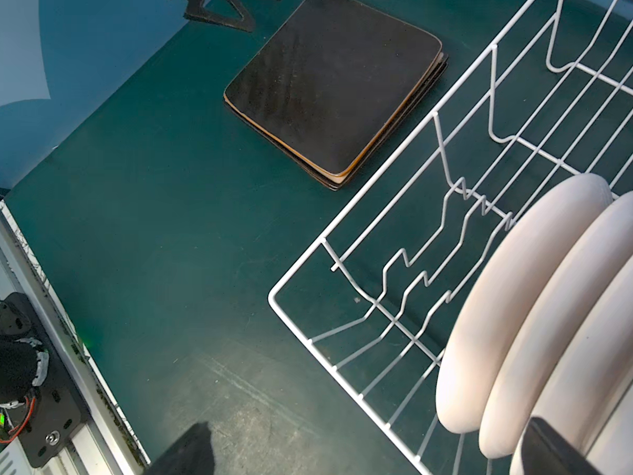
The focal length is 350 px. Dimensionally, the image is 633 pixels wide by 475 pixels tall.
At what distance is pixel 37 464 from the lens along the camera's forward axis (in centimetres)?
42.3

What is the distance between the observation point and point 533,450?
0.08m

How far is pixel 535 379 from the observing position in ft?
0.56

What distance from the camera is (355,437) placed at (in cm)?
33.9

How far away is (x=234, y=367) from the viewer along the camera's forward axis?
1.308ft

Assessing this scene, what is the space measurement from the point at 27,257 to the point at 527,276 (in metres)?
0.64

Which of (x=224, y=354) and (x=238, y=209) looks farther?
(x=238, y=209)

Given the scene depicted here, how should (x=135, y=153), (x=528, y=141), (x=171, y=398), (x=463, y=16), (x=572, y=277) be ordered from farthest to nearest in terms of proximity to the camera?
(x=135, y=153) → (x=463, y=16) → (x=171, y=398) → (x=528, y=141) → (x=572, y=277)

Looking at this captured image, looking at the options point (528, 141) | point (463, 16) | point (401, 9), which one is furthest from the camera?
point (401, 9)

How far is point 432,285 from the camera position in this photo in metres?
0.36

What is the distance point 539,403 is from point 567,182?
0.388ft

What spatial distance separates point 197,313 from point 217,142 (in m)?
0.21

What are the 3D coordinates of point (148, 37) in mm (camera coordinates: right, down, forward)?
(-275, -312, 624)

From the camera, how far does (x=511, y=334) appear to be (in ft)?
0.57

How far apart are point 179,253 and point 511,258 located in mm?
397

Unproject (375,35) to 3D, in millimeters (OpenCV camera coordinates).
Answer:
(75, -234, 429)

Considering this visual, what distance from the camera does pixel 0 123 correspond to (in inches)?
23.18

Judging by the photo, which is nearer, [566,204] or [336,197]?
[566,204]

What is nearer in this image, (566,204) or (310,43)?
(566,204)

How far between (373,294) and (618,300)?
23.5cm

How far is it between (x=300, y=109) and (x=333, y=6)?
0.15 meters

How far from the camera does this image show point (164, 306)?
44.9 cm

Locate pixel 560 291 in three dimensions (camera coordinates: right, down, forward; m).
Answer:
(0.124, 0.026, 0.166)
